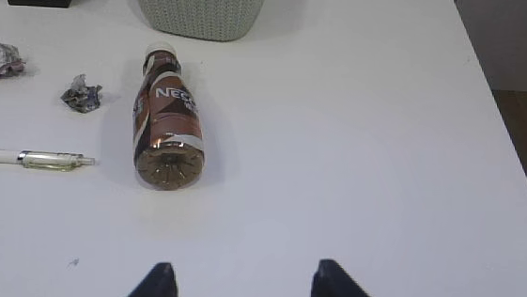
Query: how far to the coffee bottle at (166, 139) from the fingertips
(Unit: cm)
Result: 25.6cm.
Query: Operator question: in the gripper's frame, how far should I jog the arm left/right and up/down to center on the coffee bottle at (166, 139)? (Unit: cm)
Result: 5.5cm left, then 5.0cm down.
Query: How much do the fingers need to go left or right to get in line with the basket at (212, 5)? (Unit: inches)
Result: 0.9in left.
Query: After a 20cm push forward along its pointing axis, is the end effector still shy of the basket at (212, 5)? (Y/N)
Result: Y.
